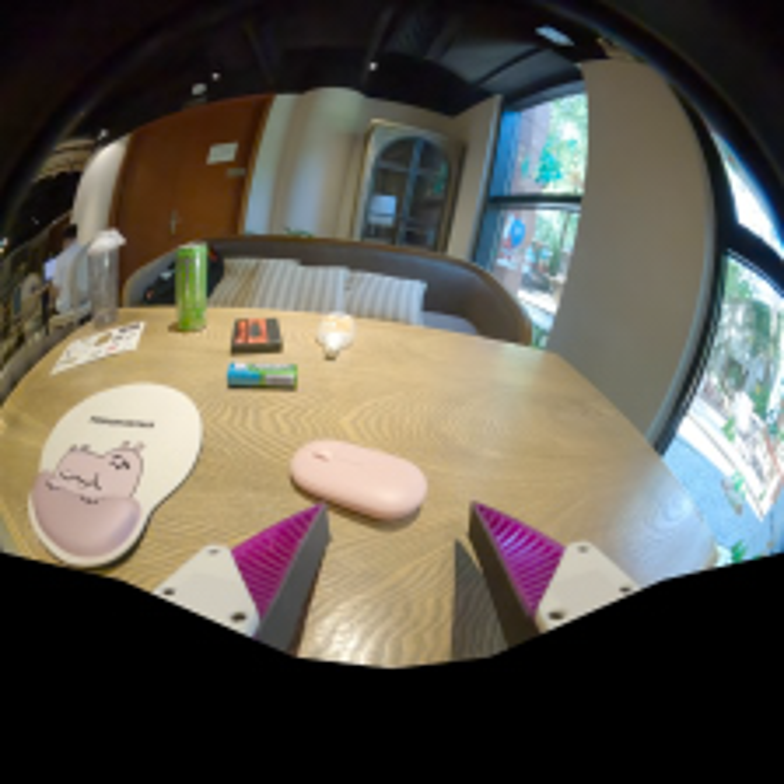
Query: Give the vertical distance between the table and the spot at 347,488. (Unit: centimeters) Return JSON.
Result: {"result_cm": 1.8}
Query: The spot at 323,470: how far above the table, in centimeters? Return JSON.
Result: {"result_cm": 1.7}
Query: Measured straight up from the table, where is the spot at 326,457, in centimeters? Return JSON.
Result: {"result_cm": 1.9}
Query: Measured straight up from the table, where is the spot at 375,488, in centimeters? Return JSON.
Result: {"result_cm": 1.9}
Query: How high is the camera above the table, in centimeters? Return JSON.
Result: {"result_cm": 18.5}
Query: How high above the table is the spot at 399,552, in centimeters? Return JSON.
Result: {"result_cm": 0.0}
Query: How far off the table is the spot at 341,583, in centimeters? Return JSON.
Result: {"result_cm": 0.0}
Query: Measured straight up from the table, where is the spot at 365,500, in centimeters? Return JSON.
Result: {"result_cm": 1.7}
